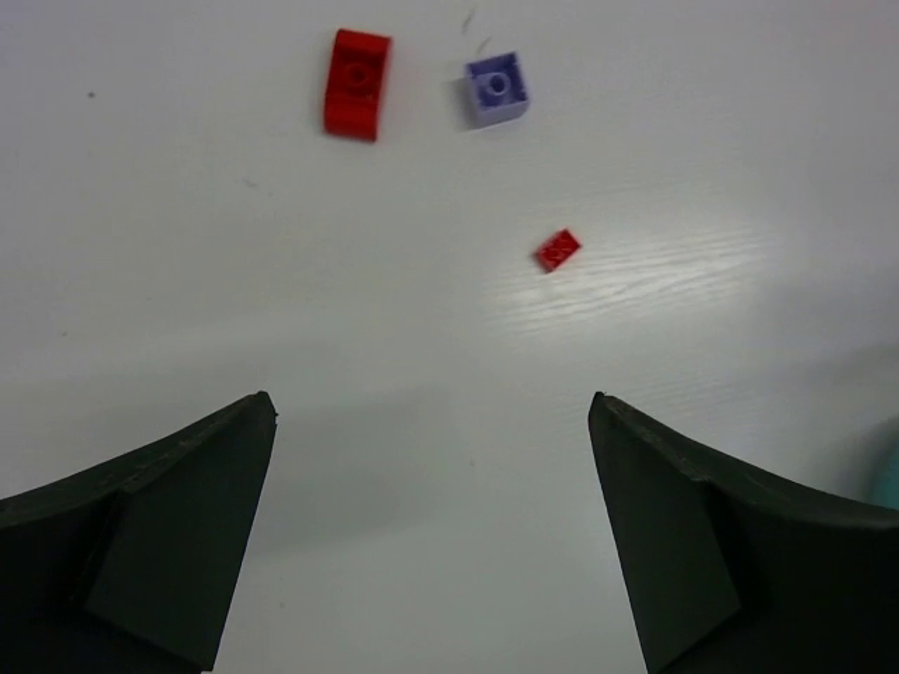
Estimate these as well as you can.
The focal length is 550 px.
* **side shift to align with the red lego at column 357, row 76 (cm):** 4.8 to the left
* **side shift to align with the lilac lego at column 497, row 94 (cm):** 3.4 to the right
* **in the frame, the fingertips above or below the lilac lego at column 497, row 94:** below
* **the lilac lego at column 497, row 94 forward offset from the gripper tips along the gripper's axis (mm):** 232
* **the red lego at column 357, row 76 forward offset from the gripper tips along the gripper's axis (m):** 0.243
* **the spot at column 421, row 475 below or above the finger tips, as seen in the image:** below
